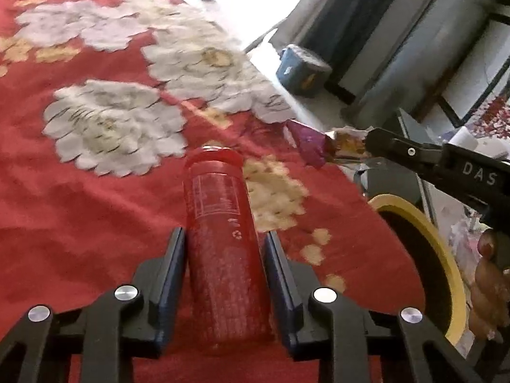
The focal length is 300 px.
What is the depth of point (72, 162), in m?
0.169
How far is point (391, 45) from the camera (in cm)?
166.6
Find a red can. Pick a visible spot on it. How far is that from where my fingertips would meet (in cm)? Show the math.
Where the fingertips would meet: pixel (225, 242), depth ≈ 13.1 cm
Red can: pixel (232, 302), depth ≈ 9.1 cm
Forward = object depth − fingertip depth = 9.1 − 13.1 = -4.0 cm
Right of the fingertips ≈ 0.2 cm
Down from the fingertips ≈ 1.1 cm
Straight-line distance = √(forward² + right² + down²) = √((-4.0)² + 0.2² + 1.1²) = 4.2 cm
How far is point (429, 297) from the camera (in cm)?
38.9
